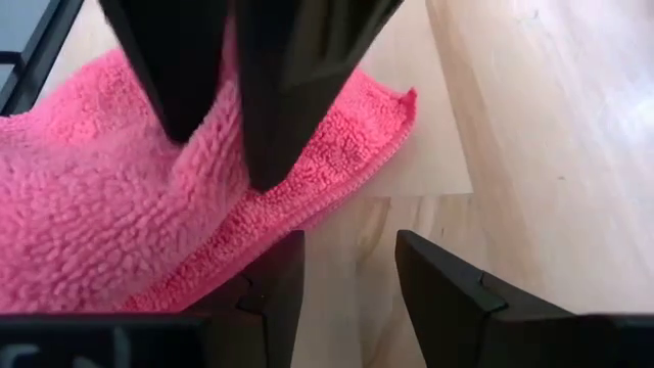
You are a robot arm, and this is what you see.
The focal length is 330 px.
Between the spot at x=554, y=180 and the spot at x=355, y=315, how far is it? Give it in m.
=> 0.090
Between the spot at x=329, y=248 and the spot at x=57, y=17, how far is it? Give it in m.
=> 0.201
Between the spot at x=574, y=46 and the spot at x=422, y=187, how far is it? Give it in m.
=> 0.108
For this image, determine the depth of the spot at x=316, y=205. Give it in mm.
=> 112
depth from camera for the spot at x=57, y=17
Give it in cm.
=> 18.3
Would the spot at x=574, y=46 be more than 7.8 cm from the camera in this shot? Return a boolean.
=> True
